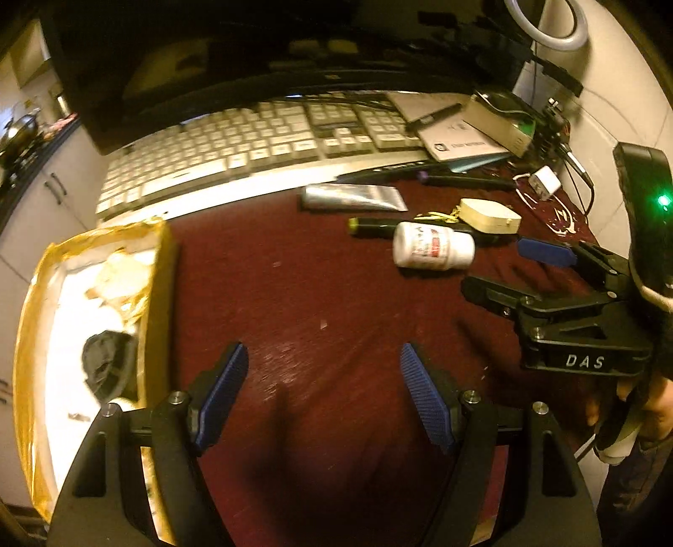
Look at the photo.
camera depth of the point at column 483, row 339 (inches): 6.7
the point at column 341, row 194 → the point at column 254, row 385 length (inches): 6.9
viewer distance to the point at column 428, row 328 (inches): 7.0
the point at column 409, row 150 depth from viewpoint (inches): 11.0
depth to the point at column 341, row 194 (inches): 9.0
